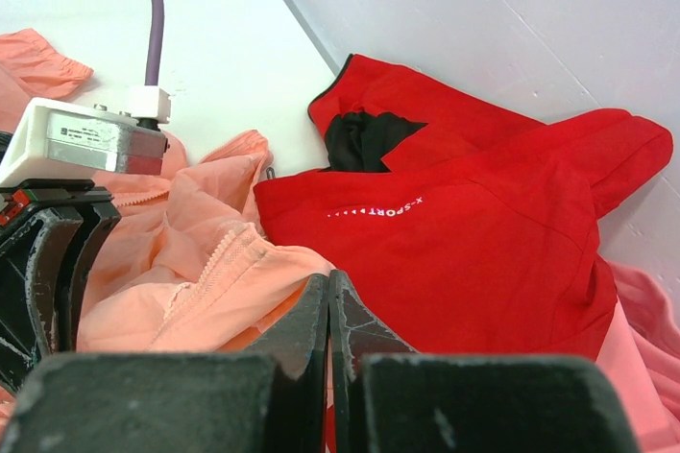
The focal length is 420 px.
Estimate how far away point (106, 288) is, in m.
0.33
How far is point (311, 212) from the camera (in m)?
0.42
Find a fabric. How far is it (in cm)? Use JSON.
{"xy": [478, 221], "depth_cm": 36.0}
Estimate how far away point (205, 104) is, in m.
0.54
